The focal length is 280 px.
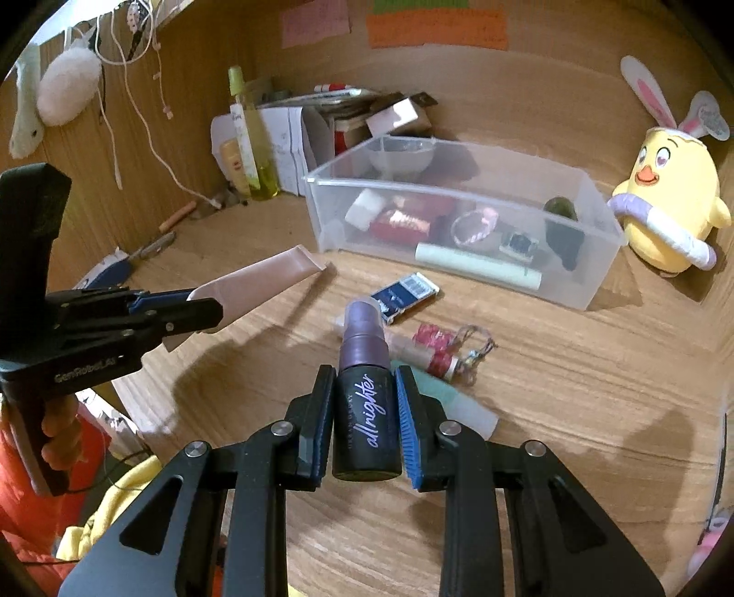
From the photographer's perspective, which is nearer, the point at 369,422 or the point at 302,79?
the point at 369,422

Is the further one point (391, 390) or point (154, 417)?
point (154, 417)

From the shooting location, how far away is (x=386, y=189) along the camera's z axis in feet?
0.636

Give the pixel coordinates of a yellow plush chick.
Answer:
[665, 202]

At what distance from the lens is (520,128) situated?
0.968ft

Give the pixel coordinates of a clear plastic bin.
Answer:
[592,276]

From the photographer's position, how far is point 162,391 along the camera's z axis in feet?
0.560

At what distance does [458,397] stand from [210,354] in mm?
176

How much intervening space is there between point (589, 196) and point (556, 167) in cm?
5.5

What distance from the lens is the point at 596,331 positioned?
164 mm

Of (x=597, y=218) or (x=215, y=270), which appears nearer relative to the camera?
(x=597, y=218)

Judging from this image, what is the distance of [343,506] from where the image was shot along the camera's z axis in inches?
4.51

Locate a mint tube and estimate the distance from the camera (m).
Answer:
(459, 407), 0.133 m

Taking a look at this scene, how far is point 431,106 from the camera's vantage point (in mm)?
341

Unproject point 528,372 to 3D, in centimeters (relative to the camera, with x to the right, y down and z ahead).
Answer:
(10.6, 4.3, 15.4)

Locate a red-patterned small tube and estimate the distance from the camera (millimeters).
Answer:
(434,349), 162 millimeters

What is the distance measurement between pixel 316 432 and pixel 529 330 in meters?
0.168

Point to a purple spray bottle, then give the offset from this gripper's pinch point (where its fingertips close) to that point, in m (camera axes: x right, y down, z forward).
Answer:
[365, 413], offset (0.000, 0.002, -0.035)

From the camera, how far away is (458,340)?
0.590 ft

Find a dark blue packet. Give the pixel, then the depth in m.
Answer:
(404, 294), 0.206 m

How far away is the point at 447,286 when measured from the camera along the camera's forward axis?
218 millimetres

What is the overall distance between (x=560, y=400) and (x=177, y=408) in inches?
10.02

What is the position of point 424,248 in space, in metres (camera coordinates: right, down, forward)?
(0.051, -0.045, 0.222)
